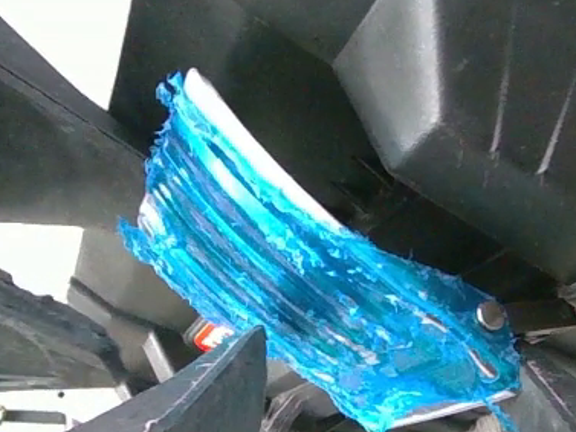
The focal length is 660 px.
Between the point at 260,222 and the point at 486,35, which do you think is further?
the point at 260,222

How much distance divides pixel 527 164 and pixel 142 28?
8.3 centimetres

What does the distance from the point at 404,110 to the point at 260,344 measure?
0.063 meters

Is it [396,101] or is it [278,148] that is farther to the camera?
[278,148]

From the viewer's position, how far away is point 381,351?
13.4 cm

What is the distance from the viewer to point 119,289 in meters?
0.281

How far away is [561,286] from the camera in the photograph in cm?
12.5

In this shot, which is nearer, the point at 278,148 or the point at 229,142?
the point at 229,142

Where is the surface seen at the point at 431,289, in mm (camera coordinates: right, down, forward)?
(28, 14, 125)

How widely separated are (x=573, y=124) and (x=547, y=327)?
5.4 centimetres

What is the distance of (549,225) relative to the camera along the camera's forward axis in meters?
0.110

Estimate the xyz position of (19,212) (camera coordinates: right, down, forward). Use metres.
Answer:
(-0.073, 0.000, 0.196)

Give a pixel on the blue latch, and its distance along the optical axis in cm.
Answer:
(321, 295), 13.3 cm

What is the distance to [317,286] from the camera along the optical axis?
132 millimetres

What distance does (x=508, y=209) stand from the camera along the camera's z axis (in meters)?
0.110

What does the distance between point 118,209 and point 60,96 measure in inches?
1.21

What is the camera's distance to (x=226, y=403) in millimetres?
116

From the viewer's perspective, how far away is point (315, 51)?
11.7 cm
